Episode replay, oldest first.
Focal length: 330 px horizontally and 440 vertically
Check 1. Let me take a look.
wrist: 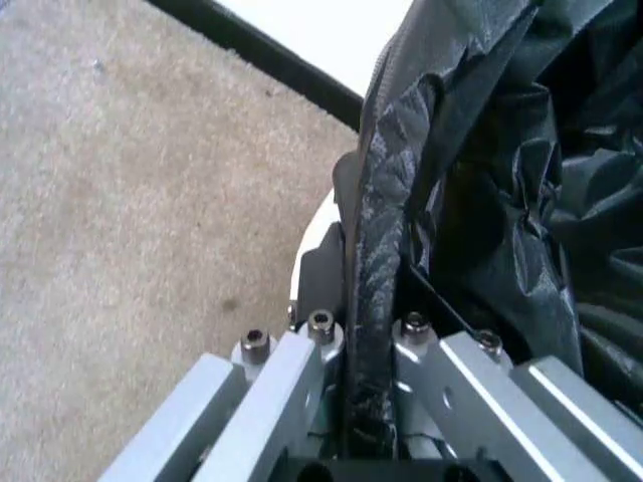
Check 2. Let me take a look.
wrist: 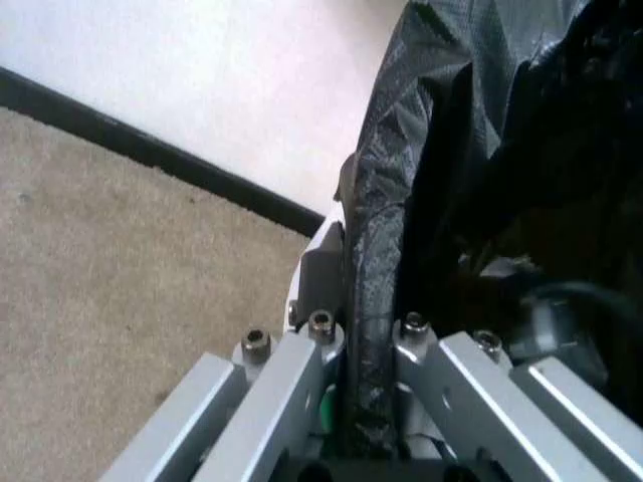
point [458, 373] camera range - 7.3 cm.
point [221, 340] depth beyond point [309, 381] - 42.9 cm.
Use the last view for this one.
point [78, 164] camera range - 53.8 cm.
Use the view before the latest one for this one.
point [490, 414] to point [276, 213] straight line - 43.0 cm.
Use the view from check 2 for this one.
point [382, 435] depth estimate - 8.6 cm.
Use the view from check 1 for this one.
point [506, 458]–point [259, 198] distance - 44.0 cm.
